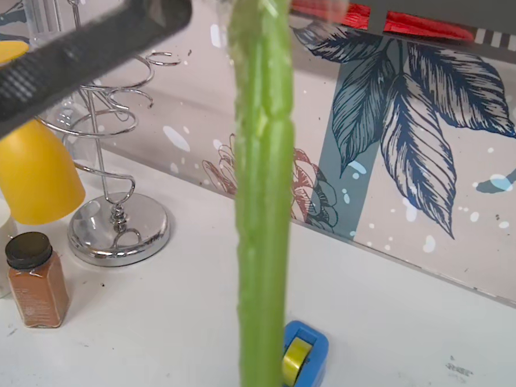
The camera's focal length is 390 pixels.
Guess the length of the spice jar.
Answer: 108 mm
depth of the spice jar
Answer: 420 mm
